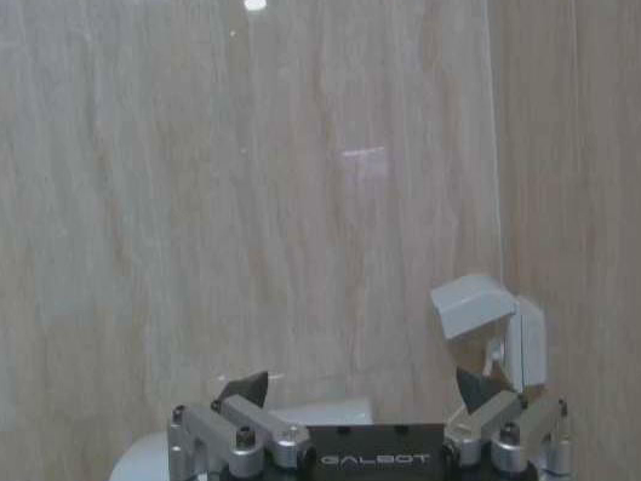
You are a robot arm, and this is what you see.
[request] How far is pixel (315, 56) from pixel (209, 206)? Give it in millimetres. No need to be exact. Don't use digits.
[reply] two hundred seventy-two millimetres
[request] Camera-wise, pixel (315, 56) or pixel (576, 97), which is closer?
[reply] pixel (576, 97)
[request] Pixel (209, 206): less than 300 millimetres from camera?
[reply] no
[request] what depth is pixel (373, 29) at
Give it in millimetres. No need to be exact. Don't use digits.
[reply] six hundred eighty-six millimetres
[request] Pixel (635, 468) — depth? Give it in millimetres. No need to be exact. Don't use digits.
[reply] three hundred eighty-six millimetres
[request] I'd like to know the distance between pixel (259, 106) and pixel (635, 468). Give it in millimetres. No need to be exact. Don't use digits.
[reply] six hundred forty-eight millimetres
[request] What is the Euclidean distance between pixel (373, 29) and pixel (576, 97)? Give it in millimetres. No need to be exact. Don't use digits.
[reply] three hundred forty-six millimetres
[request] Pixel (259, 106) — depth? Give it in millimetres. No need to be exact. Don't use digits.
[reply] seven hundred four millimetres
